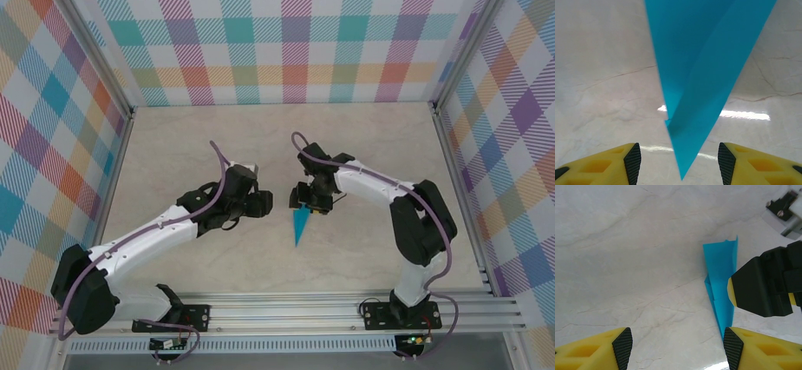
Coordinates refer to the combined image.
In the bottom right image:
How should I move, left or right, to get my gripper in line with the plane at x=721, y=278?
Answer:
right
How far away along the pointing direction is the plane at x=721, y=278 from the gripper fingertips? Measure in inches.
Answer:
7.0
